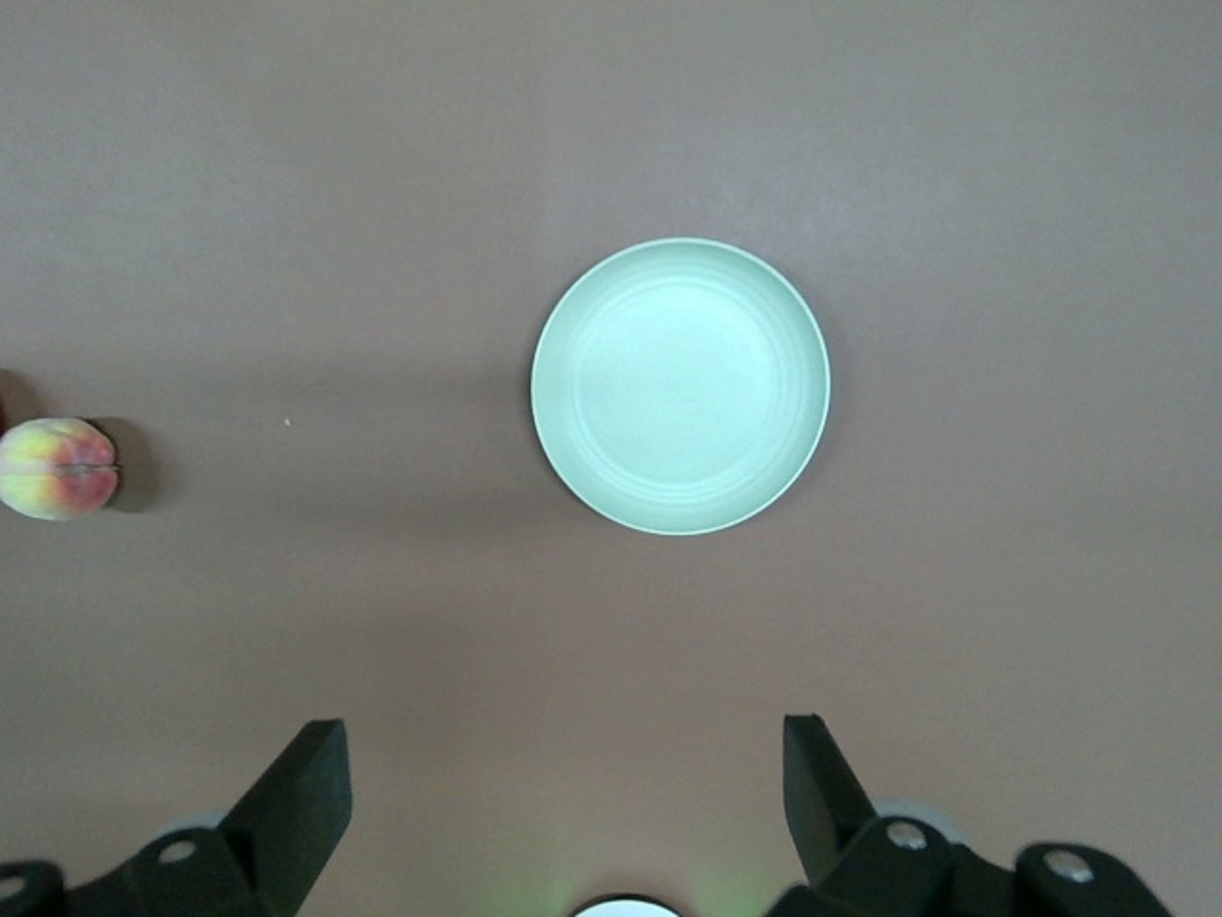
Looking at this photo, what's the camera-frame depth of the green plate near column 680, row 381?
approx. 56.7 centimeters
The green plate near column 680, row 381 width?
approx. 22.3 centimeters
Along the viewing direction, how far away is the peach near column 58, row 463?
approx. 54.3 centimeters
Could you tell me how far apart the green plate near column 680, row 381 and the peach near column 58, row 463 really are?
approx. 46.8 centimeters
